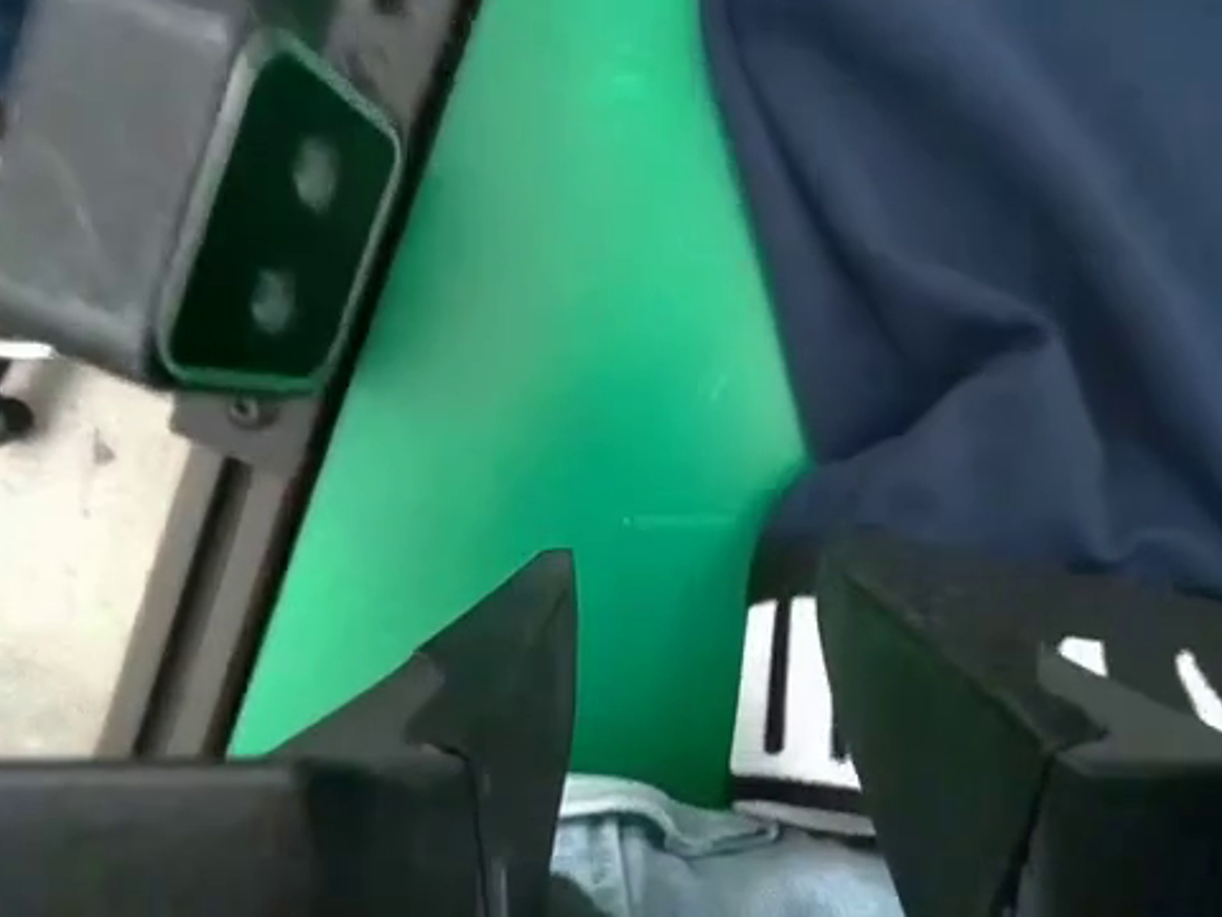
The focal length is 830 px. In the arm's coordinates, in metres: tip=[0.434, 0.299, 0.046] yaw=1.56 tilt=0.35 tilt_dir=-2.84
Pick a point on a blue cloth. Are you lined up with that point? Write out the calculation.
Blue cloth: at (660, 857)
Where the gripper would land: (697, 561)
Error right in the picture ≈ -0.006 m
Error up in the picture ≈ -0.043 m
Picture right, in the arm's axes = (cos(yaw), sin(yaw)) = (cos(1.56), sin(1.56)) = (0.011, 1.000)
Picture up, in the arm's axes = (-sin(yaw), cos(yaw)) = (-1.000, 0.011)
Move = error right * picture right + error up * picture up = -0.006 * (0.011, 1.000) + (-0.043) * (-1.000, 0.011) = (0.043, -0.006) m
Goal = tip + move = (0.434, 0.299) + (0.043, -0.006) = (0.477, 0.293) m
Distance to move = sqrt(0.043^2 + (-0.006)^2) = 0.043 m
Lined up (within 0.02 m)? 0.043 >= 0.02, so no
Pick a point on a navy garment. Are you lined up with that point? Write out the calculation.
Navy garment: at (1085, 192)
Where the gripper would land: (697, 561)
Error right in the picture ≈ 0.058 m
Error up in the picture ≈ 0.060 m
Picture right, in the arm's axes = (cos(yaw), sin(yaw)) = (cos(1.56), sin(1.56)) = (0.011, 1.000)
Picture up, in the arm's axes = (-sin(yaw), cos(yaw)) = (-1.000, 0.011)
Move = error right * picture right + error up * picture up = 0.058 * (0.011, 1.000) + 0.060 * (-1.000, 0.011) = (-0.059, 0.059) m
Goal = tip + move = (0.434, 0.299) + (-0.059, 0.059) = (0.375, 0.358) m
Distance to move = sqrt((-0.059)^2 + 0.059^2) = 0.083 m
Lined up (within 0.02 m)? 0.083 >= 0.02, so no
